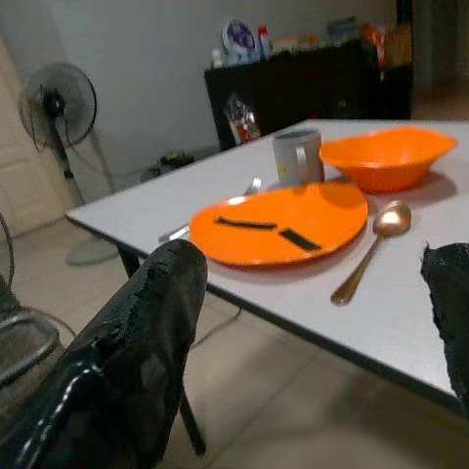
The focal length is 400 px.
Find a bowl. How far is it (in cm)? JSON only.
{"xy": [369, 155], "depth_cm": 61.7}
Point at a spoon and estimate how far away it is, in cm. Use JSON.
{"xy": [393, 220], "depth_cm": 43.1}
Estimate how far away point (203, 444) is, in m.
0.975
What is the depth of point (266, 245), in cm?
45.5
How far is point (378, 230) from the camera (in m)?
0.435
